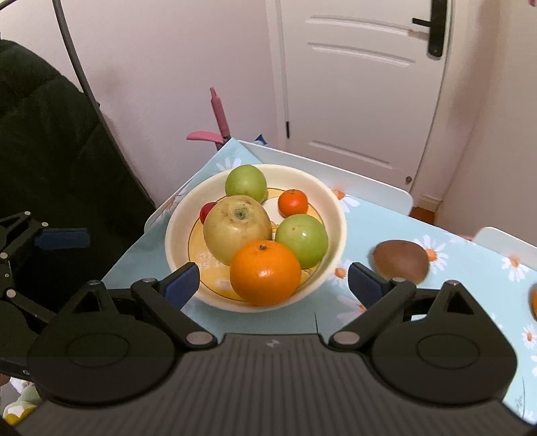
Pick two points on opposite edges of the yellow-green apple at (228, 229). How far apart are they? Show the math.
True span ≈ 6.9 cm
Endpoints: (206, 244), (263, 207)
Apparent span = √((263 - 206)² + (244 - 207)²) = 68 px
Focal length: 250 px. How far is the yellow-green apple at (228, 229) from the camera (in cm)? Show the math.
Depth = focal length × true span / apparent span = 250 × 6.9 / 68 = 25.4 cm
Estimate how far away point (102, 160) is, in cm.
45.2
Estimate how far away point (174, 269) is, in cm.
23.6
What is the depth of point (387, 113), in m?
1.025
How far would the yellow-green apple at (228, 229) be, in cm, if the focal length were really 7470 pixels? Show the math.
Depth = focal length × true span / apparent span = 7470 × 6.9 / 68 = 758.0 cm
